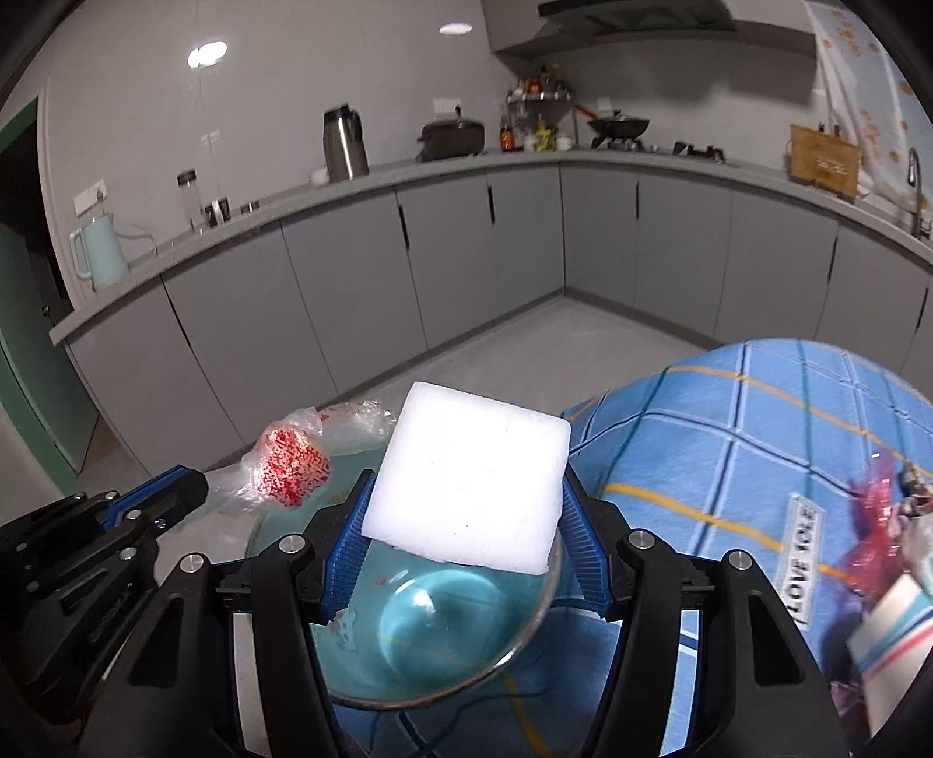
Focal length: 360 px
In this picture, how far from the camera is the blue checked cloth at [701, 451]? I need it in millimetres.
Its depth is about 210 millimetres.
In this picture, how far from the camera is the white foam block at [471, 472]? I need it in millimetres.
Its depth is about 107 millimetres.
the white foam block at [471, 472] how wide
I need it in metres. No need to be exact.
0.06 metres, roughly.
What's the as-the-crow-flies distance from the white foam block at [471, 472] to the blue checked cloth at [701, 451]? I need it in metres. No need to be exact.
Roughly 0.20 metres.
